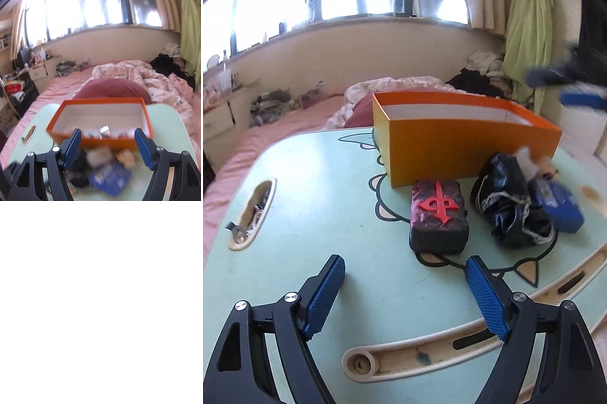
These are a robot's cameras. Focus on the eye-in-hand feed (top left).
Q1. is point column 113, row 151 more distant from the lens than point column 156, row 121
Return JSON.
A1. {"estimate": false}

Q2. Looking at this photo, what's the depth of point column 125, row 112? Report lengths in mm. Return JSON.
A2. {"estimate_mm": 296}

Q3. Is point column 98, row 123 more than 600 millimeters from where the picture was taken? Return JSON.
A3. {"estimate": false}

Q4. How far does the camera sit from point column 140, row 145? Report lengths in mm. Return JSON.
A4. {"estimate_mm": 84}

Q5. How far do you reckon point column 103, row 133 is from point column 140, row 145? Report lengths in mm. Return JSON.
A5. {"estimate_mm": 177}

